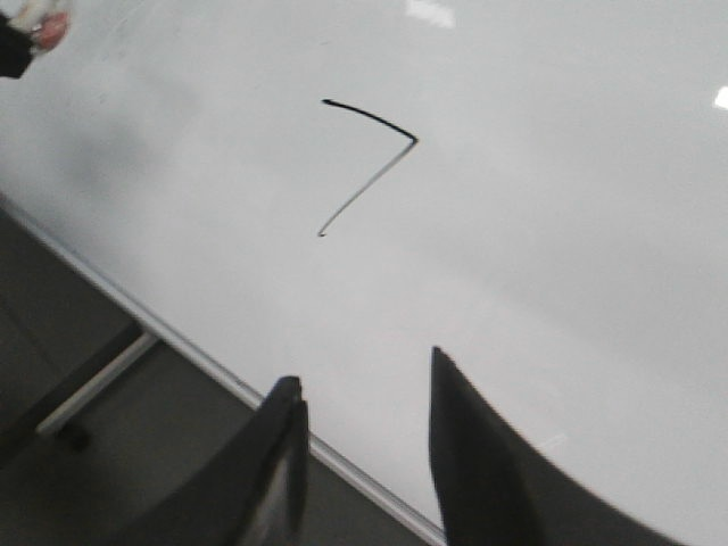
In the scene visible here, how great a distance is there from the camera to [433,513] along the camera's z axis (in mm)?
429

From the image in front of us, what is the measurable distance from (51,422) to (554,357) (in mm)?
1176

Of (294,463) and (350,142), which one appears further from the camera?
(350,142)

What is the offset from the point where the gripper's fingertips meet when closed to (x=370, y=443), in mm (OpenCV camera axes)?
(5, 115, 333)

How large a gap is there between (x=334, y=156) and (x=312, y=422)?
22.8 cm

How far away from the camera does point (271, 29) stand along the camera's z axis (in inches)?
17.09

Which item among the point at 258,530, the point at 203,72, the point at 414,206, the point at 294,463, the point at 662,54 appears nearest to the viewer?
the point at 258,530

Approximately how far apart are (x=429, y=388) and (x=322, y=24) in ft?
0.90

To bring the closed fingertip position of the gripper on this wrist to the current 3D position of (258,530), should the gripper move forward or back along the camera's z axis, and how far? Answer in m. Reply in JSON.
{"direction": "back", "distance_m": 0.048}

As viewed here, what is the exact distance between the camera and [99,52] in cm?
53.3

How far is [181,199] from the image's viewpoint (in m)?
0.52

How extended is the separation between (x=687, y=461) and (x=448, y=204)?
20.4 cm

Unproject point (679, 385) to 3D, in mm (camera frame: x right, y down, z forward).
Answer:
(177, 69, 314)

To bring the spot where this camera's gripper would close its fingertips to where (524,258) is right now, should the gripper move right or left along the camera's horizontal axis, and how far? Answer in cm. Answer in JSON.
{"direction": "right", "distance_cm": 10.0}

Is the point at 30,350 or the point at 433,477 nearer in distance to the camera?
the point at 433,477

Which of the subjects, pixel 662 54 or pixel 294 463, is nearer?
pixel 294 463

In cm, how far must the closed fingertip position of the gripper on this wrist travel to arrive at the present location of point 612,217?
25.1

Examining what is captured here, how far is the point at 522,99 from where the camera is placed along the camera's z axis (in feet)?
1.10

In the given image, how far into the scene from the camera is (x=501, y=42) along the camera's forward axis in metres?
0.34

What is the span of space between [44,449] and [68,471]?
79 mm

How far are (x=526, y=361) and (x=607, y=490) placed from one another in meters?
0.09

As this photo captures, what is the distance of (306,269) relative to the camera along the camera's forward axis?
0.46 meters

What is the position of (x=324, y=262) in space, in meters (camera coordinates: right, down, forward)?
(-0.028, 0.002, 0.444)

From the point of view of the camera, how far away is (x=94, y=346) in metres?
1.22

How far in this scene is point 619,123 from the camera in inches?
12.15

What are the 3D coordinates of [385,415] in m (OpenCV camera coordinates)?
(0.019, 0.121, 0.436)

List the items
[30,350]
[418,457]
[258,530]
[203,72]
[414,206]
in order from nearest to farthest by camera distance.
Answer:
[258,530]
[414,206]
[418,457]
[203,72]
[30,350]
